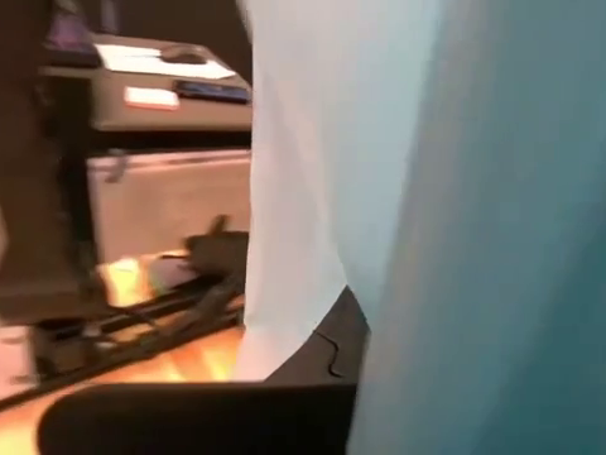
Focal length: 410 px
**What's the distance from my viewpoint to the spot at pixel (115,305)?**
50.4 cm

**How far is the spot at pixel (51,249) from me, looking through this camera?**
35.8 cm

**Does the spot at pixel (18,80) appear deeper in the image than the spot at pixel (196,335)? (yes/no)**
no

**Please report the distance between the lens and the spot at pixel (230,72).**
99.0 cm

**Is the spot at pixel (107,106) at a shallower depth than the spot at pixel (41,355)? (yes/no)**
no

